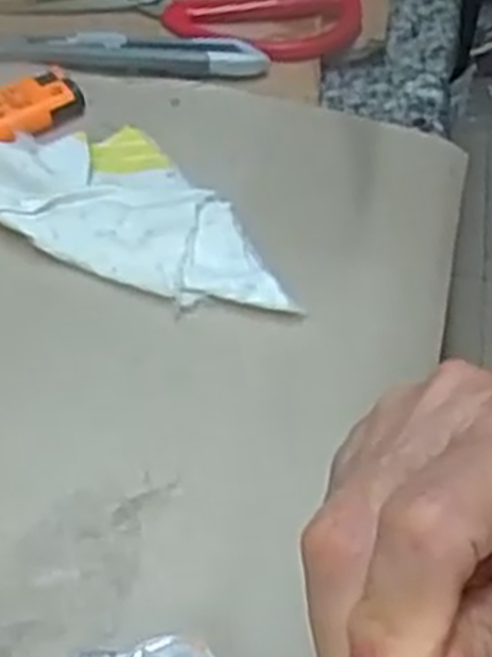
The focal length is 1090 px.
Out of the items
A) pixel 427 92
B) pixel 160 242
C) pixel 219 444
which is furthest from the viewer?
pixel 427 92

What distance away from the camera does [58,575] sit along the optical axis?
316 millimetres

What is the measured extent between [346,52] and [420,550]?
0.332 metres

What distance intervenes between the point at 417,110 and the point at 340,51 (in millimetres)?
47

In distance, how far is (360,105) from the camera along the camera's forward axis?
0.476 m

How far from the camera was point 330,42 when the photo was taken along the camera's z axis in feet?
1.583

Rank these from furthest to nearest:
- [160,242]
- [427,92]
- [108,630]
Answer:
[427,92], [160,242], [108,630]

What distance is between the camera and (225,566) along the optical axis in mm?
320

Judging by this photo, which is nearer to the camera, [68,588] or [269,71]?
[68,588]

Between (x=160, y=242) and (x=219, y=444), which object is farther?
(x=160, y=242)

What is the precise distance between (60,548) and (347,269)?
5.86 inches

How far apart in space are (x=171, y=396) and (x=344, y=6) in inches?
8.93

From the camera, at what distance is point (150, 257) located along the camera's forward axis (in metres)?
0.386

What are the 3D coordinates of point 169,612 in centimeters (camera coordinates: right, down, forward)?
(-2.2, 8.1, 30.9)

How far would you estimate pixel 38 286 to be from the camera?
0.388 metres

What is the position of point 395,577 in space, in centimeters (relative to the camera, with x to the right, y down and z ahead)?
(2.8, 4.7, 20.4)

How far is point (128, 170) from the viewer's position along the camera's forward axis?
0.429m

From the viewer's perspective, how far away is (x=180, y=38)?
477 mm

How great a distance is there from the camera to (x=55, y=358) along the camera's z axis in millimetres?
368

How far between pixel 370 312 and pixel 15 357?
0.408 feet

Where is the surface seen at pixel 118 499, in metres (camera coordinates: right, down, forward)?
(-0.039, 0.052, 0.333)

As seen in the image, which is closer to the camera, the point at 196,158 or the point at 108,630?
the point at 108,630

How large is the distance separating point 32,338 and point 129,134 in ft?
0.356
